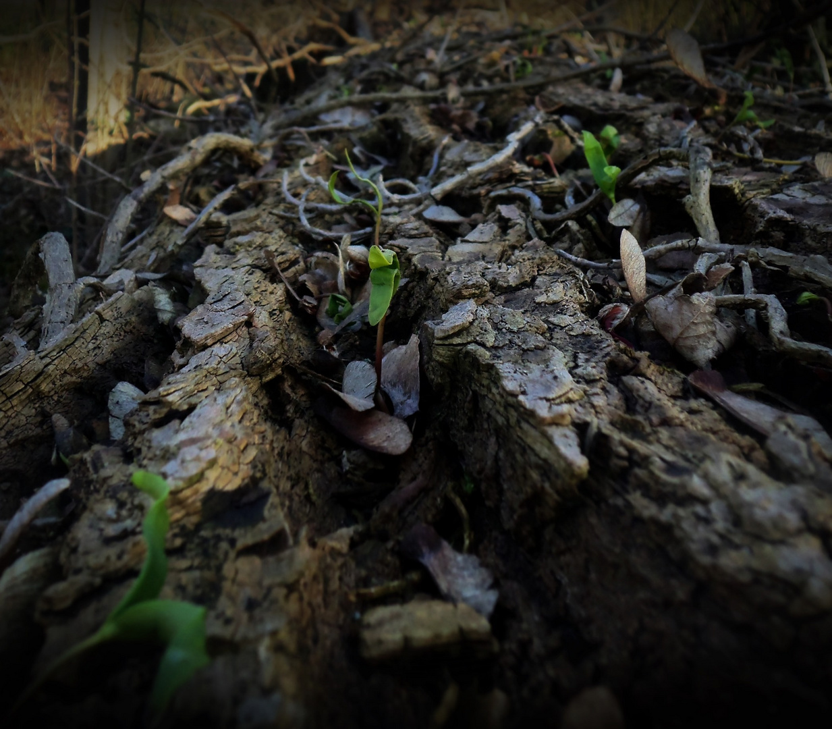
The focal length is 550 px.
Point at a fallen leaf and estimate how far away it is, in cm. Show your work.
Location: (368, 428)
Edges: (314, 408), (410, 443)
Size in pixels = √((410 - 314)² + (443 - 408)²) = 102 px
True size ≈ 2.7 cm
Depth = focal length × true size / size in pixels = 550 × 2.7 / 102 = 14.6 cm
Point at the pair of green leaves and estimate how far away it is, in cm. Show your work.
Location: (150, 611)
Edges: (152, 711), (159, 476)
Size in pixels = √((159 - 152)² + (711 - 476)²) = 235 px
True size ≈ 4.2 cm
Depth = focal length × true size / size in pixels = 550 × 4.2 / 235 = 9.8 cm
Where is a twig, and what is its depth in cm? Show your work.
Location: (471, 90)
Edges: (274, 127), (667, 57)
Size in pixels = √((667 - 274)² + (127 - 57)²) = 399 px
True size ≈ 21.2 cm
Depth = focal length × true size / size in pixels = 550 × 21.2 / 399 = 29.2 cm
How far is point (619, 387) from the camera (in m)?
0.13
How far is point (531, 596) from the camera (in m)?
0.12
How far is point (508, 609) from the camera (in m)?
0.12
